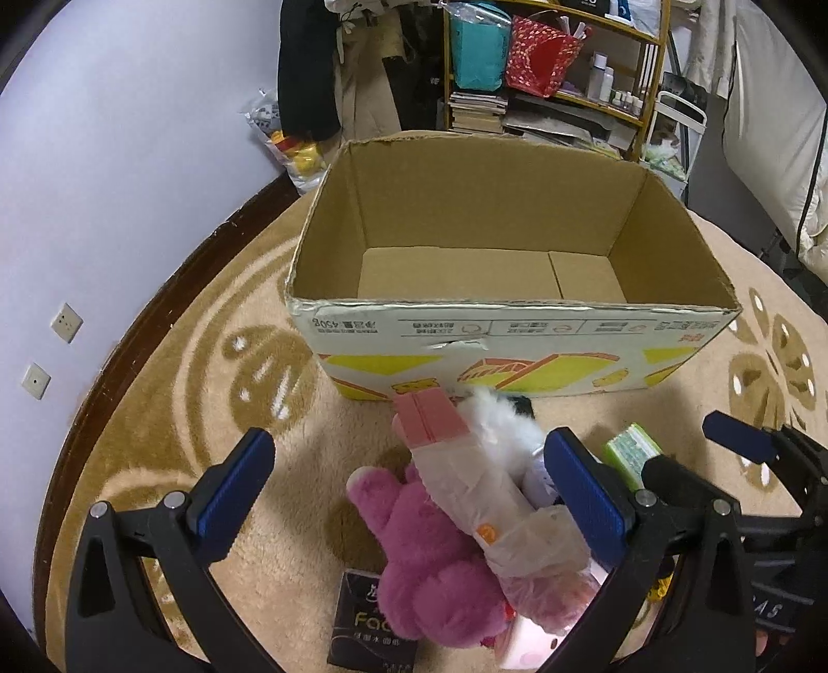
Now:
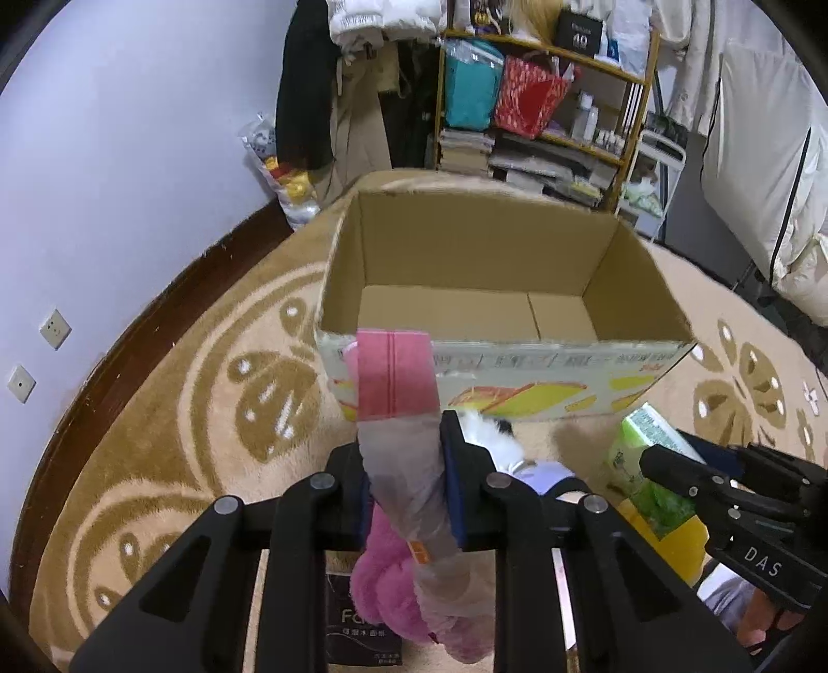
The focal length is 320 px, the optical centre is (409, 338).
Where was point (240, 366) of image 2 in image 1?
[235, 343]
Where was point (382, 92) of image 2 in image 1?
[386, 58]
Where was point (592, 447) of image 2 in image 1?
[623, 428]
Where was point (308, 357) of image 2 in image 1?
hidden
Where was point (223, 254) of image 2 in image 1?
[234, 232]
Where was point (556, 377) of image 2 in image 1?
[584, 347]
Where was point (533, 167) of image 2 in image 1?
[550, 128]
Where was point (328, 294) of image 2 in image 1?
[304, 254]
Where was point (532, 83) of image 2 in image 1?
[542, 41]
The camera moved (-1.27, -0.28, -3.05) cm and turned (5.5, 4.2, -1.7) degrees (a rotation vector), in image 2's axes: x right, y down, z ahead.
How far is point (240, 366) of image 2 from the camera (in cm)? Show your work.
Match in image 1: (235, 343)
Lens distortion: too large to triangulate
Estimated depth ≈ 26.6 cm
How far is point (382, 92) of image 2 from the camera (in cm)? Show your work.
Match in image 1: (386, 58)
Lens distortion: too large to triangulate
Estimated depth ≈ 83.9 cm
